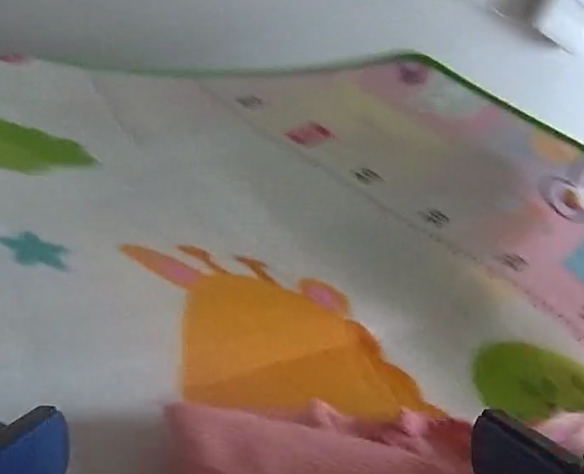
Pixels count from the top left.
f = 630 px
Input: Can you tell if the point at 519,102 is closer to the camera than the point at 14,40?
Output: no
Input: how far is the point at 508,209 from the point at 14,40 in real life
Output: 26 inches
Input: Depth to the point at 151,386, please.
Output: 12 inches
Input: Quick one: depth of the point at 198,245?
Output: 19 inches
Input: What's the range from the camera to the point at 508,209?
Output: 27 inches
